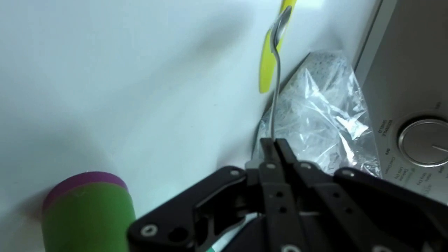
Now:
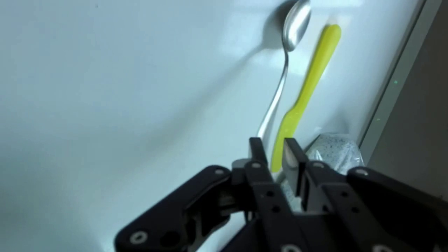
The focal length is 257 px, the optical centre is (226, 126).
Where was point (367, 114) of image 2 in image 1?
[363, 28]
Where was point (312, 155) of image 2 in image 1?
[301, 73]
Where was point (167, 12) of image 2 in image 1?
out of view
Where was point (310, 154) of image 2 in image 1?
[299, 73]
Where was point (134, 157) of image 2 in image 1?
[122, 77]
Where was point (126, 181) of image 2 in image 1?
[119, 100]
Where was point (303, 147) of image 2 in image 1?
[292, 68]
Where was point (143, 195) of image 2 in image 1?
[138, 113]
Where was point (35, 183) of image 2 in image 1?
[41, 101]
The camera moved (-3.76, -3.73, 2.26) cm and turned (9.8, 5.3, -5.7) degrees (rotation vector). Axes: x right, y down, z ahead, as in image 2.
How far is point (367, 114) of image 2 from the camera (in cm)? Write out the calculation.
Same point in image 1: (363, 28)
Lens distortion: small
Corrected for the turn = (363, 28) rotated by (-9.8, -5.3, 5.7) degrees = (335, 90)
Disparity in x = 335 - 367 = -32 px
Pixels from centre = 335 - 226 = 109 px
Depth = (focal length * move right - pixels from centre * move ahead) / disparity = (257 * (-3.76) - 109 * 2.26) / (-32) = (-966.32 - 246.34) / (-32) = -1212.66 / (-32) = 37.9 cm
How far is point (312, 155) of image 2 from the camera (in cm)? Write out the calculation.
Same point in image 1: (301, 73)
Lens distortion: small
Corrected for the turn = (301, 73) rotated by (-9.8, -5.3, 5.7) degrees = (277, 125)
Disparity in x = 277 - 312 = -35 px
Pixels from centre = 277 - 226 = 51 px
Depth = (focal length * move right - pixels from centre * move ahead) / disparity = (257 * (-3.76) - 51 * 2.26) / (-35) = (-966.32 - 115.26) / (-35) = -1081.58 / (-35) = 30.9 cm
